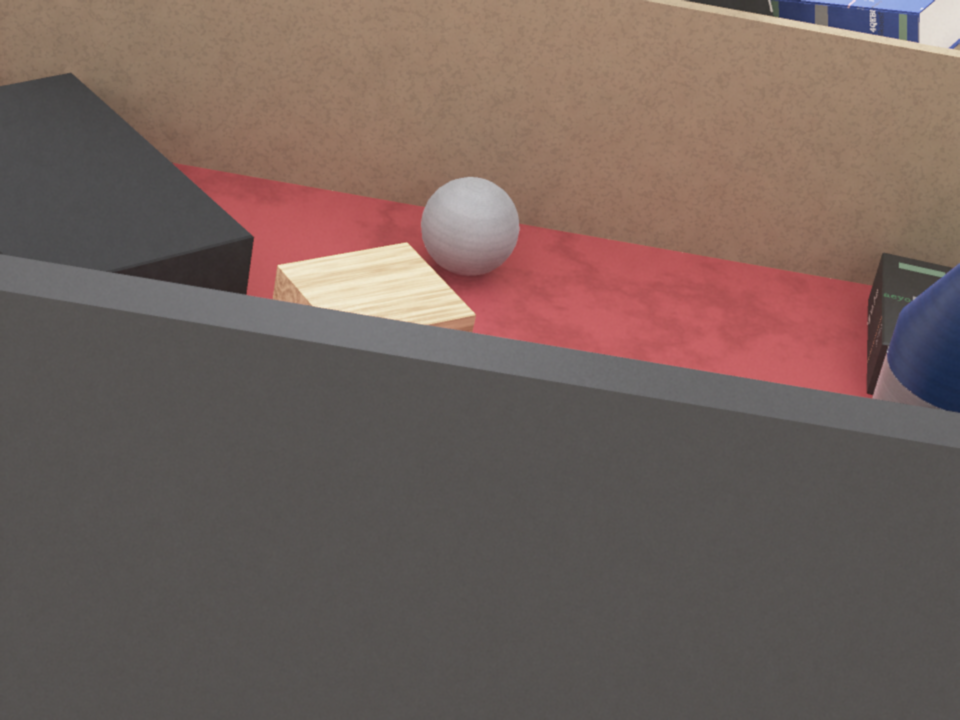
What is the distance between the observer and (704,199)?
109.1 centimetres

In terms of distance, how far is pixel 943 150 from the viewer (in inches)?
42.12

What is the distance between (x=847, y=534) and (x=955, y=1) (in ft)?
1.550

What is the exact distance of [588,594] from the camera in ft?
2.612

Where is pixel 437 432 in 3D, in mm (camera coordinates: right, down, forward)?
(-13, 23, 763)

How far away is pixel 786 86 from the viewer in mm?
1057

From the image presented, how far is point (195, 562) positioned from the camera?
31.34 inches

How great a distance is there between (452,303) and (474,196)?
101mm

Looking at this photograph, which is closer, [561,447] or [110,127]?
[561,447]

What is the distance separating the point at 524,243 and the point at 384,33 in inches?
4.51

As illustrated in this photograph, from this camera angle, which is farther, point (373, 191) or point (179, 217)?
point (373, 191)

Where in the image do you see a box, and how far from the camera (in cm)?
(106,194), 98.8 cm

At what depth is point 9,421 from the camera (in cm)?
76.7

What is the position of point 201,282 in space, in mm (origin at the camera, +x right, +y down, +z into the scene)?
(-113, -31, 977)

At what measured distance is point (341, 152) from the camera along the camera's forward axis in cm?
108.8

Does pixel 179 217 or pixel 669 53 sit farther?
pixel 669 53

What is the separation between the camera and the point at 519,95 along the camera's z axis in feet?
3.500

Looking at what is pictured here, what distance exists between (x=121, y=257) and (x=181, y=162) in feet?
0.500
